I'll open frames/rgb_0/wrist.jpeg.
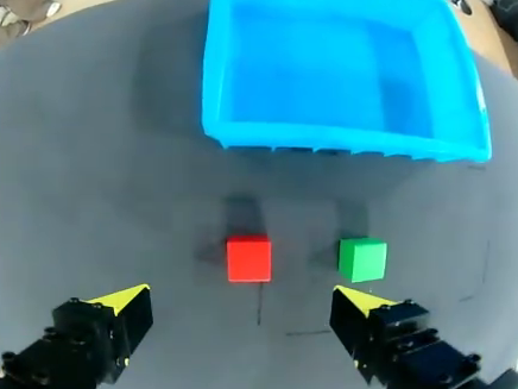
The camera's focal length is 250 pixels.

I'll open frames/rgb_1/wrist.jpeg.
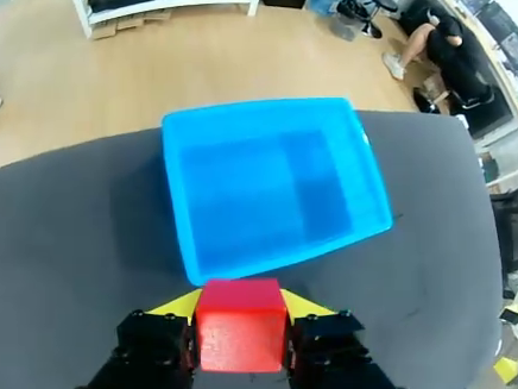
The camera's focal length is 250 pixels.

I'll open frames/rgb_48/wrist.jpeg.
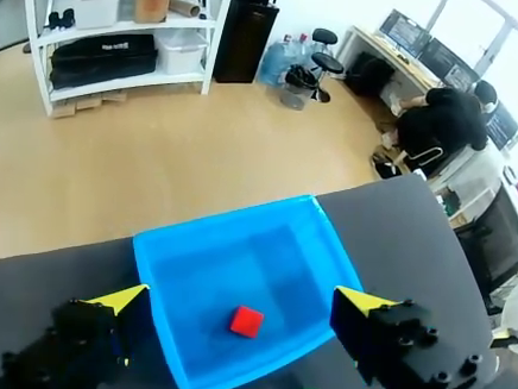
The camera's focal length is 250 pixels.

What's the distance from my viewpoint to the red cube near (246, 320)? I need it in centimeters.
24 centimeters.
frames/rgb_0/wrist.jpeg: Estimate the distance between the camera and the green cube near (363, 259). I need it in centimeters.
17 centimeters.
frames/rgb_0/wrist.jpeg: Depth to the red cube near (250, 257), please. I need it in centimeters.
17 centimeters.
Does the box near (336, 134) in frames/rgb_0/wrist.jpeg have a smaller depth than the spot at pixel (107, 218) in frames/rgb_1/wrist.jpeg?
Yes.
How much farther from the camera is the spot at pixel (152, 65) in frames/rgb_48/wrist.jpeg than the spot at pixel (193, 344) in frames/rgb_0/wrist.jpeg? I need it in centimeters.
114 centimeters.
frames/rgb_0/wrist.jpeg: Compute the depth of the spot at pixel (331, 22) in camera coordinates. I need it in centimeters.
20 centimeters.
